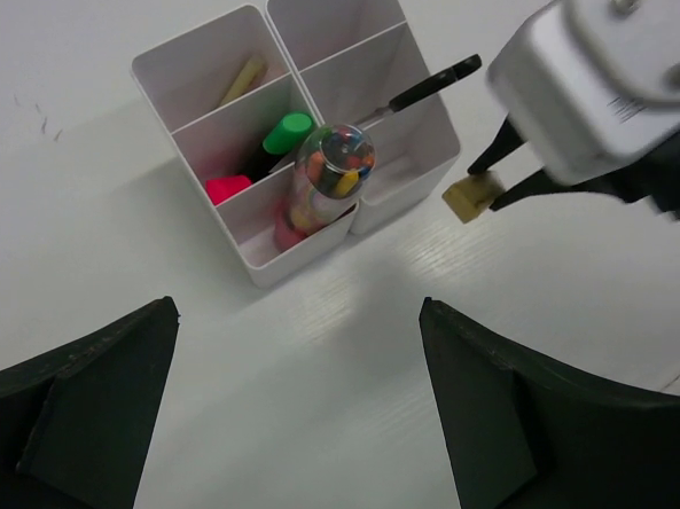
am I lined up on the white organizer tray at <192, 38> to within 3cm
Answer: No
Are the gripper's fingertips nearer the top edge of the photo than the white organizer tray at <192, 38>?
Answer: No
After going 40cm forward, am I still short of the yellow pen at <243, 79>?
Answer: No
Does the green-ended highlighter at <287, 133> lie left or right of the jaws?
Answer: Left
